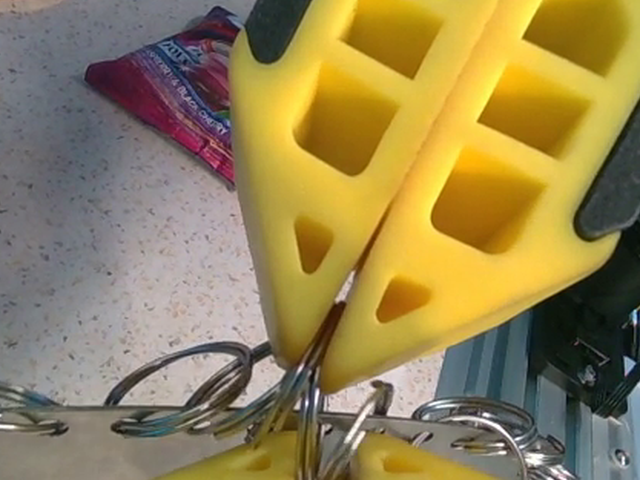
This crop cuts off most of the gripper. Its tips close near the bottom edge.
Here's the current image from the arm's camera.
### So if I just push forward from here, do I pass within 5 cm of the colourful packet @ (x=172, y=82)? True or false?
false

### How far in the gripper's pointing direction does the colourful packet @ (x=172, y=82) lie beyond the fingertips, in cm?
28.1

